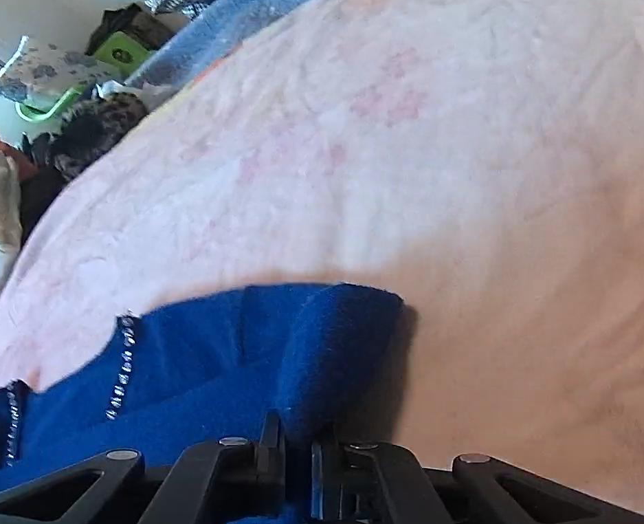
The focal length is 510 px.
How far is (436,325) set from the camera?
0.498 ft

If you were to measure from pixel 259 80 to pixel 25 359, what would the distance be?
1.003 ft

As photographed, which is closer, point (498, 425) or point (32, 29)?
point (498, 425)

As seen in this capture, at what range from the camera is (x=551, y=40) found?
0.613ft

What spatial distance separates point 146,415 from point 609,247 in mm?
191

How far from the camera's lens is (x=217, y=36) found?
65.8 cm

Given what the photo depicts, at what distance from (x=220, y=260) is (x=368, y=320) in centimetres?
12.9

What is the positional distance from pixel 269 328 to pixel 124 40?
2.31 metres

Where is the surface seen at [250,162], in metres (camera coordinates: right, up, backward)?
(-0.041, 0.058, -0.295)

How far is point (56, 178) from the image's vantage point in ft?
2.20

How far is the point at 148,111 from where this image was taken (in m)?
0.65

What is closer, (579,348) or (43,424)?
(579,348)

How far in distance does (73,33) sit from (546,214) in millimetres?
2867

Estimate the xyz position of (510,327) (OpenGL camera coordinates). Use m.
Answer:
(0.052, -0.017, -0.135)

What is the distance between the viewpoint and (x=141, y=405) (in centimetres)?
22.4

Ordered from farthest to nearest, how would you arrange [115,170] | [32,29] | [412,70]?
[32,29], [115,170], [412,70]

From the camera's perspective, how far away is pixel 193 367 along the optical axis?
0.21m

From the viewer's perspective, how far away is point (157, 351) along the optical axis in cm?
23.7

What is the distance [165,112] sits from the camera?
1.683 feet

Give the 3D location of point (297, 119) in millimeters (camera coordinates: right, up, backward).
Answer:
(-14, 83, -289)

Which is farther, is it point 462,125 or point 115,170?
point 115,170

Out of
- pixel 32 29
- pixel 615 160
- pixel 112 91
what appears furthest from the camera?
pixel 32 29

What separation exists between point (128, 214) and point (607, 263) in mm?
341
